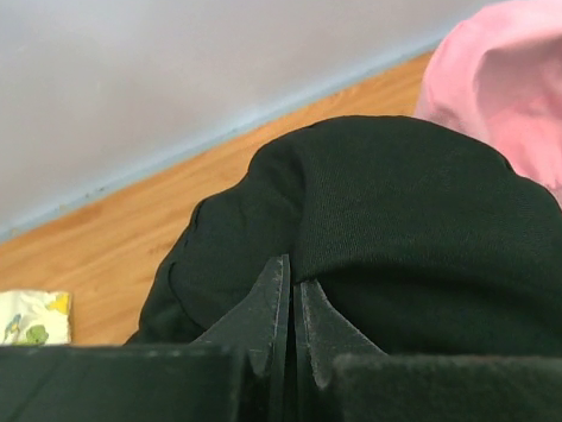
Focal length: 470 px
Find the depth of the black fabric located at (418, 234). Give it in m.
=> Depth: 0.139m.
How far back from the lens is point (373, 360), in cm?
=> It's about 3.4cm away.
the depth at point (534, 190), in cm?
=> 15.5cm from the camera.
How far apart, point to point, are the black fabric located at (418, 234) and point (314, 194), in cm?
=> That's roughly 3.5cm.
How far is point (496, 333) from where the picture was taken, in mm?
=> About 139mm from the camera.
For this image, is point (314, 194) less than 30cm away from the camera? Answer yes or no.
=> yes
